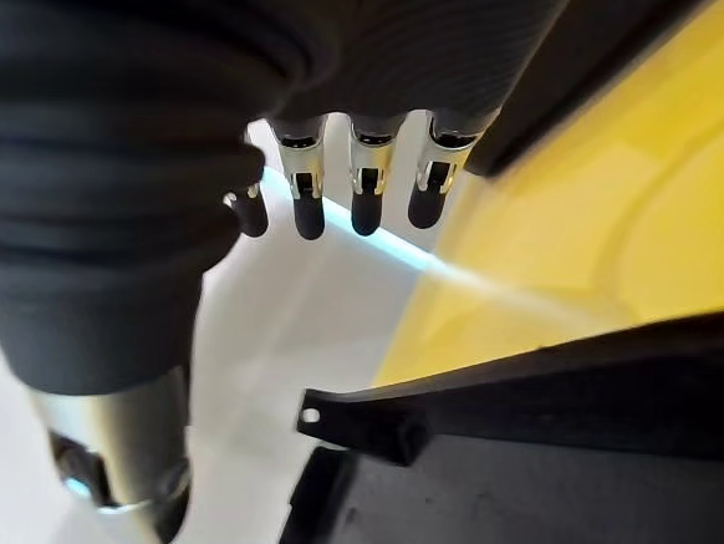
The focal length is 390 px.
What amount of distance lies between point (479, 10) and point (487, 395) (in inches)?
3.59

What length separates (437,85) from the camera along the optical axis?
0.09 meters

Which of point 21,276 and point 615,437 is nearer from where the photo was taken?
point 21,276

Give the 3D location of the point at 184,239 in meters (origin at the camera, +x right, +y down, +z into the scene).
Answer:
(-0.031, -0.006, 0.069)

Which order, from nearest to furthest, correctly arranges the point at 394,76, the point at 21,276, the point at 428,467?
the point at 21,276
the point at 394,76
the point at 428,467

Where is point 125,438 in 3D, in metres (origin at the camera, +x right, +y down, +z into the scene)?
(-0.066, 0.046, 0.105)

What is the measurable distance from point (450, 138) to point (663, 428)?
0.311 feet

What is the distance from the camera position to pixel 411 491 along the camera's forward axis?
0.16 meters

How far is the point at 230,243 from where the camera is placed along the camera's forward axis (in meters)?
0.08

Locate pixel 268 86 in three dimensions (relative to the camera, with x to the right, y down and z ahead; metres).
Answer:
(-0.015, -0.030, 0.066)

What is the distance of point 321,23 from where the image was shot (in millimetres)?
62

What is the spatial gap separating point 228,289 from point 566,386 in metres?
0.58

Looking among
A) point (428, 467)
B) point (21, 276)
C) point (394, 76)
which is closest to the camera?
point (21, 276)

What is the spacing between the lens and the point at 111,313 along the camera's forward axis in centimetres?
6.8

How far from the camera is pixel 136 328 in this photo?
7.4 cm

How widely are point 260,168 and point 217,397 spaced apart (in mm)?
562

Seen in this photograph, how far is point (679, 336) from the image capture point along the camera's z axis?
2.81 inches

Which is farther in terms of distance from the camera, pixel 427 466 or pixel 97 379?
pixel 427 466

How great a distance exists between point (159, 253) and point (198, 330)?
56.6 centimetres

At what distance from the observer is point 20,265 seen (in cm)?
5.9

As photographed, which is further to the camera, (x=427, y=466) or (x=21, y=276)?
(x=427, y=466)

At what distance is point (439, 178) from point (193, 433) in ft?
1.76

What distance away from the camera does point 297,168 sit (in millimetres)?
179
